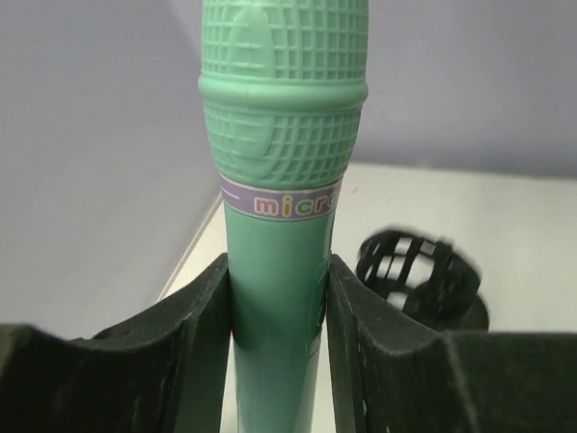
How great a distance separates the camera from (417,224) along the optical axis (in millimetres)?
612

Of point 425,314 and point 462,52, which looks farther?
point 462,52

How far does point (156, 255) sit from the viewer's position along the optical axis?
0.707m

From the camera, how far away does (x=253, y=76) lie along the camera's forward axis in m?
0.088

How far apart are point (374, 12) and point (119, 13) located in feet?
1.258

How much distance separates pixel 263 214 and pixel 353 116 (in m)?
0.036

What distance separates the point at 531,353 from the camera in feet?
0.106

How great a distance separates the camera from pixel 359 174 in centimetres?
71.8

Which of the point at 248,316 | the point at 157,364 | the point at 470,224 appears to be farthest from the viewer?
the point at 470,224

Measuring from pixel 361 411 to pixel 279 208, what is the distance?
0.184ft

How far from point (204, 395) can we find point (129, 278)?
627 mm

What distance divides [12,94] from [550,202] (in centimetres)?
75.5

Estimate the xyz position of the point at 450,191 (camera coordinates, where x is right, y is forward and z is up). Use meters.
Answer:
(0.273, 0.628, 0.042)

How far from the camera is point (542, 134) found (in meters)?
0.574

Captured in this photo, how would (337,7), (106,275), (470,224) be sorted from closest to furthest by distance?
(337,7) < (470,224) < (106,275)

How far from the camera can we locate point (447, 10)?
1.596 ft

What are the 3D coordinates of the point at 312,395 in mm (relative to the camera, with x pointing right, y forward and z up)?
(10, 152, -73)

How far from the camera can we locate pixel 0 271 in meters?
0.485

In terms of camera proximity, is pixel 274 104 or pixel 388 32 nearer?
pixel 274 104

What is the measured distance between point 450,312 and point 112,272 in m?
0.531

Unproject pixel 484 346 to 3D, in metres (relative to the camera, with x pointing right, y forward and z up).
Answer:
(0.017, 0.033, -0.011)

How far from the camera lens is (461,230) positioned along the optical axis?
0.579 m

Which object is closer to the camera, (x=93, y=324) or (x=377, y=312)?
(x=377, y=312)
